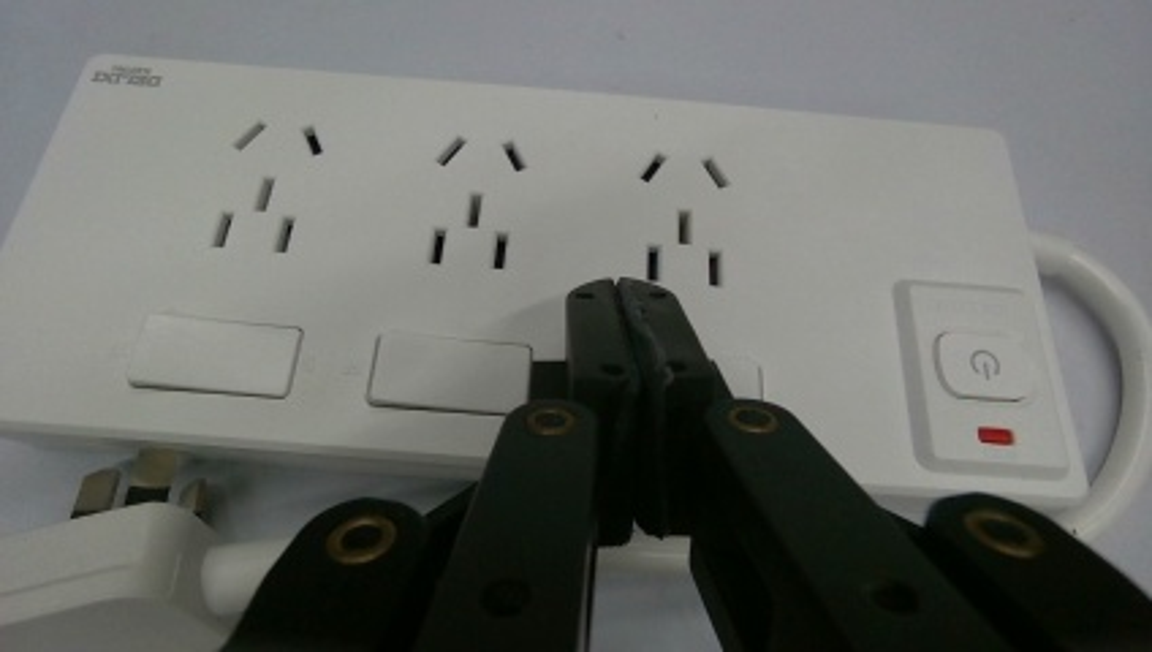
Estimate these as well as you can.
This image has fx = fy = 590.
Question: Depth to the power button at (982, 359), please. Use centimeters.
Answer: Approx. 11.2 centimeters

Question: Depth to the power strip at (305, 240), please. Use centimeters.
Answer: Approx. 11.8 centimeters

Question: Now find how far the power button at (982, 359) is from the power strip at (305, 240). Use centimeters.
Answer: Approx. 13.4 centimeters

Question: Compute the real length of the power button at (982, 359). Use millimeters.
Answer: Approx. 18 millimeters

